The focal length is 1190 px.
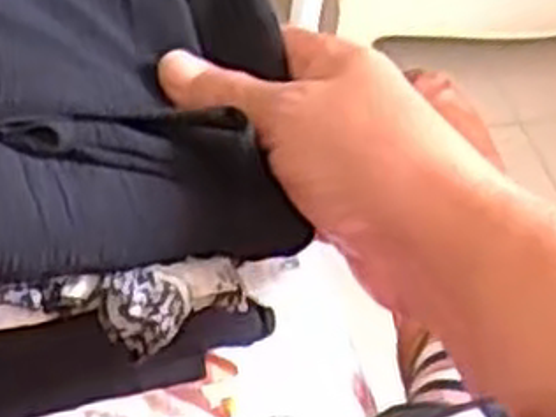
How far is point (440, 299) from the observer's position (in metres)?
0.348

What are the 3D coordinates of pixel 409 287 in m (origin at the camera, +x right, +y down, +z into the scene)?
(0.036, 0.023, 0.358)

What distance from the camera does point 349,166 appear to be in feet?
1.185

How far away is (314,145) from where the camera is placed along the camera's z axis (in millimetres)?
369

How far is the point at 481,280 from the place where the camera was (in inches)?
13.15

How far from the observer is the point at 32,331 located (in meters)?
0.380

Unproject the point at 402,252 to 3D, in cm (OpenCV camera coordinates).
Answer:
(3.4, 1.2, 35.6)

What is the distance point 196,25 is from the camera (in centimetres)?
43.4

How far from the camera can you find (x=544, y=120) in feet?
5.327

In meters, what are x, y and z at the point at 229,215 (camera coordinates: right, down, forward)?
(-0.016, 0.002, 0.387)

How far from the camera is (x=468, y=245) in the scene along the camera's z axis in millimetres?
337

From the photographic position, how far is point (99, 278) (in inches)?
14.47
